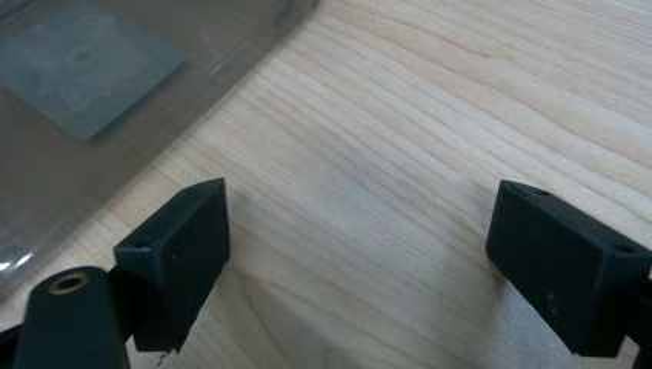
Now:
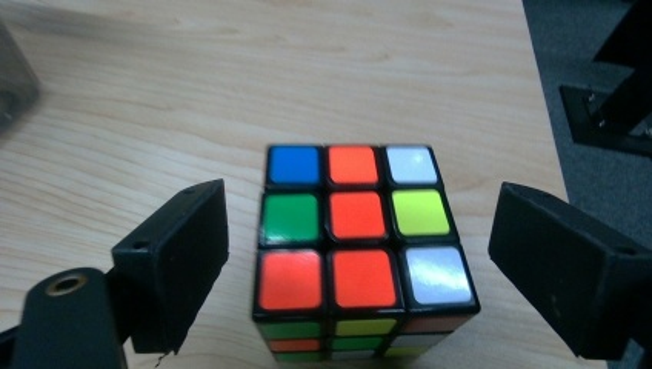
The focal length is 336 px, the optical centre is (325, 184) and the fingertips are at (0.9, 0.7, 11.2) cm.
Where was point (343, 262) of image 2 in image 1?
out of view
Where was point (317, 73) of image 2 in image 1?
out of view
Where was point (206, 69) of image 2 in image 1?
[529, 6]
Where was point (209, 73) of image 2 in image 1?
[534, 12]
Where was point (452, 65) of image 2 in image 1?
out of view
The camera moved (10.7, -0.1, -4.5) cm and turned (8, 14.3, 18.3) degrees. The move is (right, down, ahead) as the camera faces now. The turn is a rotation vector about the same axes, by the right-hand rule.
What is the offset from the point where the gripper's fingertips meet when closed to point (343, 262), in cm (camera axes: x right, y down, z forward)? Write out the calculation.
Same point in image 1: out of view, so can't triangulate
Estimated depth ≈ 8.6 cm
Right of the camera = (x - centre x) · depth / focal length = (343 - 325) · 8.6 / 336 = 0.5 cm
Down from the camera = (y - centre y) · depth / focal length = (262 - 184) · 8.6 / 336 = 2.0 cm
Offset = (right, down, depth) - fingertips = (0.5, 2.0, 8.6) - (0.9, 0.7, 11.2) = (-0.4, 1.3, -2.6) cm
Between the fingers? maybe
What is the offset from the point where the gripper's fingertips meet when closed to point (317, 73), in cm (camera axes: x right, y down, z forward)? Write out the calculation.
Same point in image 1: out of view, so can't triangulate
Estimated depth ≈ 22.8 cm
Right of the camera = (x - centre x) · depth / focal length = (317 - 325) · 22.8 / 336 = -0.5 cm
Down from the camera = (y - centre y) · depth / focal length = (73 - 184) · 22.8 / 336 = -7.5 cm
Offset = (right, down, depth) - fingertips = (-0.5, -7.5, 22.8) - (0.9, 0.7, 11.2) = (-1.4, -8.2, 11.6) cm
Between the fingers? no
